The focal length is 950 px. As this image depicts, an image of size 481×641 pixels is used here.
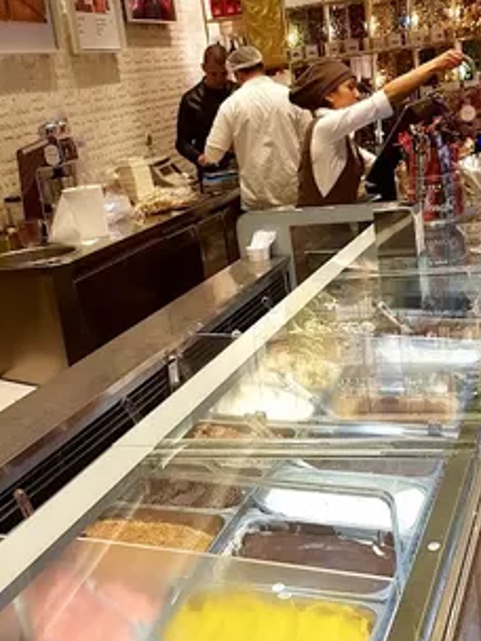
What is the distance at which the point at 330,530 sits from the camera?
1542 mm

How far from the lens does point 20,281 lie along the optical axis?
436 centimetres

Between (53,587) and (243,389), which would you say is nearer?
(53,587)

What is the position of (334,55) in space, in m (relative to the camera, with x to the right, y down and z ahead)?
(0.77, -2.18, 7.85)

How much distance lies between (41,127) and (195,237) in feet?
3.61

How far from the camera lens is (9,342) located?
4.49m

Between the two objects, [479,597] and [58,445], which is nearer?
[479,597]

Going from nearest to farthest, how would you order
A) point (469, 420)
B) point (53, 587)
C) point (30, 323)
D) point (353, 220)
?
1. point (53, 587)
2. point (469, 420)
3. point (353, 220)
4. point (30, 323)

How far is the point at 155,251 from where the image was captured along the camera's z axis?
5.27 metres

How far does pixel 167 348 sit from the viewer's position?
2116 millimetres

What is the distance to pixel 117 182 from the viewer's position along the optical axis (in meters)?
6.11

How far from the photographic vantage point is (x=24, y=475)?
165 cm

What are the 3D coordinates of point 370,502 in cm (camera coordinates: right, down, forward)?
(21, 30, 155)

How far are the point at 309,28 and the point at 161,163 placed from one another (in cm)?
231

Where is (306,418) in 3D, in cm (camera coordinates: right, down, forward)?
(13, 19, 182)

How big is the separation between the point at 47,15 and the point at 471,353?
14.2 ft

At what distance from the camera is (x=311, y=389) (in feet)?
6.33

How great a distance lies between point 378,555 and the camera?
1.41m

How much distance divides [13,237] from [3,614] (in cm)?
386

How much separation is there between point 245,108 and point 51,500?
13.7ft

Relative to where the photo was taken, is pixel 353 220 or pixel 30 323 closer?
pixel 353 220

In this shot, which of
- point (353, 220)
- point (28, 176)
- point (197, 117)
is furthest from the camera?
point (197, 117)

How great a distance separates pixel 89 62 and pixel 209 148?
3.63 feet
